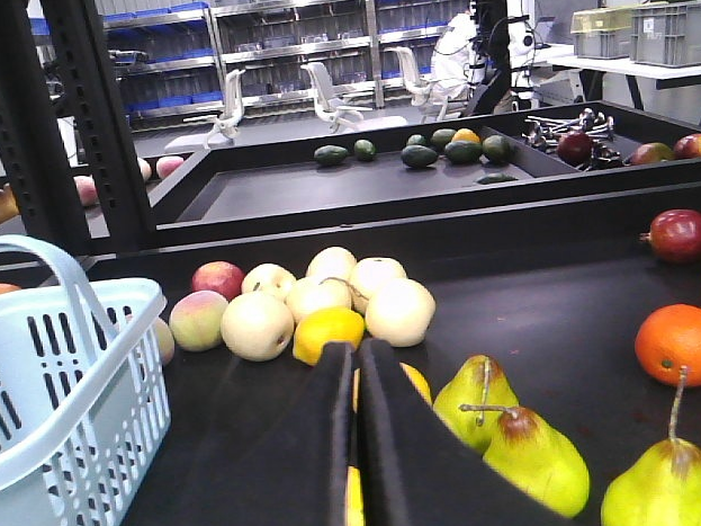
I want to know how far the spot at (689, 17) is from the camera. About 200 cm from the camera.
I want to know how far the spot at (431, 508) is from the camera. About 6 cm from the camera.
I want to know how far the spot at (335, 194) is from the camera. About 130 cm from the camera.
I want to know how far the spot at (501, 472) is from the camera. About 40 cm from the camera.
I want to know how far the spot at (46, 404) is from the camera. About 60 cm from the camera.
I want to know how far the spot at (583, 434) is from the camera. About 50 cm from the camera.
